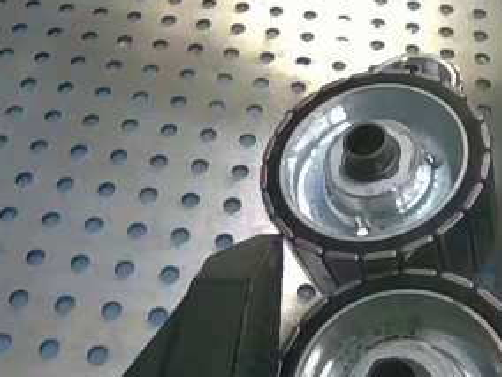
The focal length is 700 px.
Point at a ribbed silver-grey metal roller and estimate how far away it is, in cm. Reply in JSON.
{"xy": [379, 170], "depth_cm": 11.7}
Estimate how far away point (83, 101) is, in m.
0.266
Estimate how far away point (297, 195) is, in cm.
12.3
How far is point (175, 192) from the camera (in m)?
0.243
